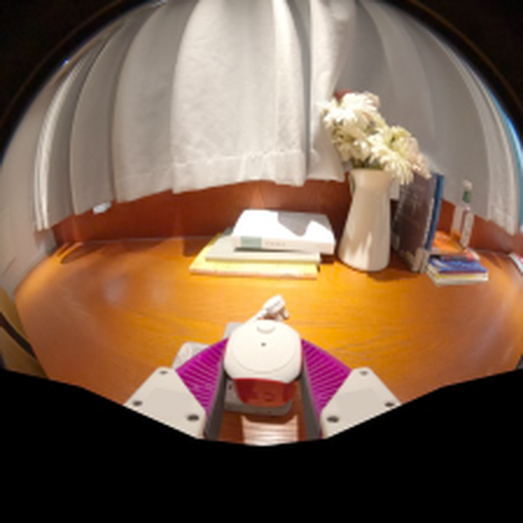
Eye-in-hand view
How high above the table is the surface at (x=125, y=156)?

Around 12.1 inches.

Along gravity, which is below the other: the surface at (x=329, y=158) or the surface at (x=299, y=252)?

The surface at (x=299, y=252).

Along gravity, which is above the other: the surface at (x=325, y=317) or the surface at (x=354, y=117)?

The surface at (x=354, y=117).

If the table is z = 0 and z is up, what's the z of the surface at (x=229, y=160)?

Around 9.1 inches.

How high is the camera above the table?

Around 9.3 inches.

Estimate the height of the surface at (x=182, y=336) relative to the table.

Around 0.0 inches.

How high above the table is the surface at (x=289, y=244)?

Around 2.1 inches.

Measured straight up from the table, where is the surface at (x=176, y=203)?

Around 4.7 inches.

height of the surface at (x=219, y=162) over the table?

Around 9.1 inches.

